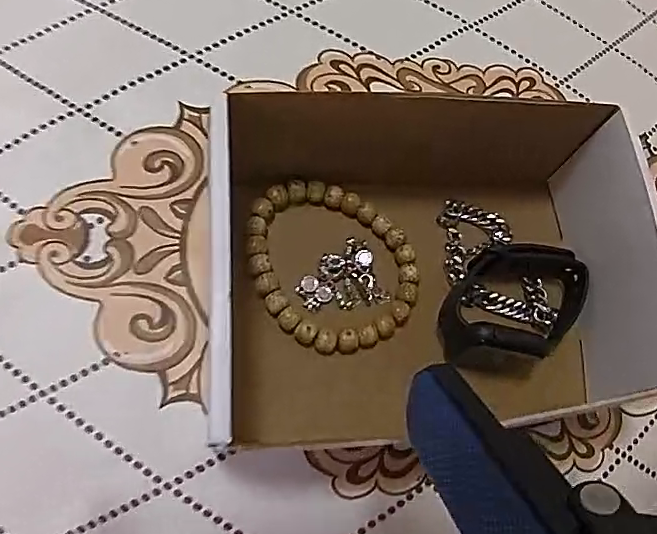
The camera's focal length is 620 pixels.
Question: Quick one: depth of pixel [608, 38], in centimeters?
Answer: 35.6

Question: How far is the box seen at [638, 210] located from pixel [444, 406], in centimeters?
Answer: 17.4

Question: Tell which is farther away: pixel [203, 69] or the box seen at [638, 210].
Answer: pixel [203, 69]

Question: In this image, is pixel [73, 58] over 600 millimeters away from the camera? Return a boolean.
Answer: false

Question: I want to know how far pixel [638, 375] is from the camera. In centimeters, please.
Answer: 23.5

